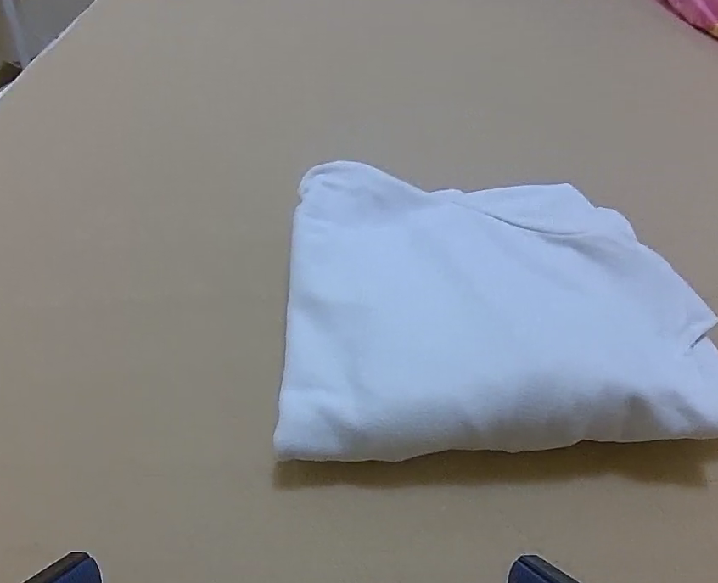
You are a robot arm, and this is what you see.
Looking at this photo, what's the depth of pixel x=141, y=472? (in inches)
13.2 in

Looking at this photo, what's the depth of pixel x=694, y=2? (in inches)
44.2 in

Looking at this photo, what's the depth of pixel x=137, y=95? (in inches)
28.6 in

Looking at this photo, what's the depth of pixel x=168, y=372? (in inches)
15.4 in

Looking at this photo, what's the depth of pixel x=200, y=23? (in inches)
37.0 in

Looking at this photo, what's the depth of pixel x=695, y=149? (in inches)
25.9 in

